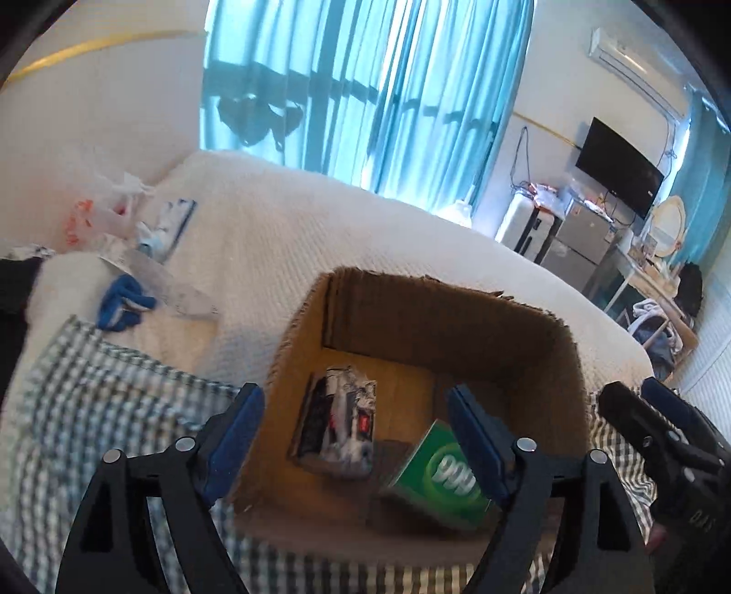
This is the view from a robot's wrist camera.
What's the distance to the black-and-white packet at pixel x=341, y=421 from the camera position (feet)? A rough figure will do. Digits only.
1
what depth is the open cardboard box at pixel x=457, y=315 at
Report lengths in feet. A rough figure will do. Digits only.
1
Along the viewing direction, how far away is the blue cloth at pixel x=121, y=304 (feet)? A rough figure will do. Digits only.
1
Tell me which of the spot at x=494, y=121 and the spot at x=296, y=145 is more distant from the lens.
spot at x=494, y=121
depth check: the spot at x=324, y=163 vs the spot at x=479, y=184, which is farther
spot at x=479, y=184
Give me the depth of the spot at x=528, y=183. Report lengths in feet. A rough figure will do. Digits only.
5
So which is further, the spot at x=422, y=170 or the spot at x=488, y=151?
spot at x=422, y=170
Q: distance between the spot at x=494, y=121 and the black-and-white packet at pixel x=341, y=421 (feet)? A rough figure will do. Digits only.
7
